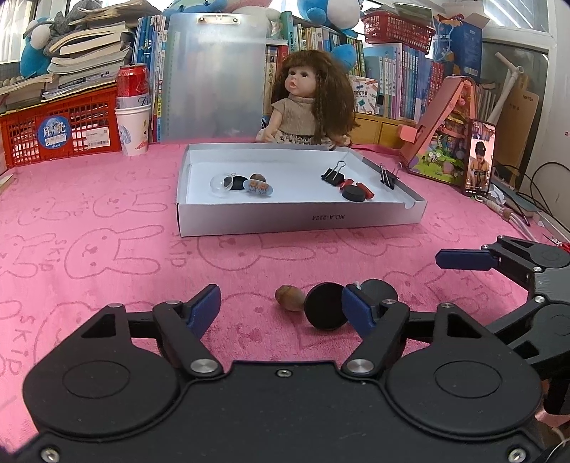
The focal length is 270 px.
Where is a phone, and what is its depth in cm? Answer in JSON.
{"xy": [478, 158], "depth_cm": 44.3}
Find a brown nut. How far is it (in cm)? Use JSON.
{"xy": [289, 298], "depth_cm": 18.0}
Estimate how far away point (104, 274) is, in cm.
18.7
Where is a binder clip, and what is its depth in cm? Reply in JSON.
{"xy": [333, 175], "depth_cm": 40.6}
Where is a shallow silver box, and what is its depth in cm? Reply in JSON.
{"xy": [299, 217], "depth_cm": 26.8}
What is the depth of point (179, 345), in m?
0.07
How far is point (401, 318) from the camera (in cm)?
8.6
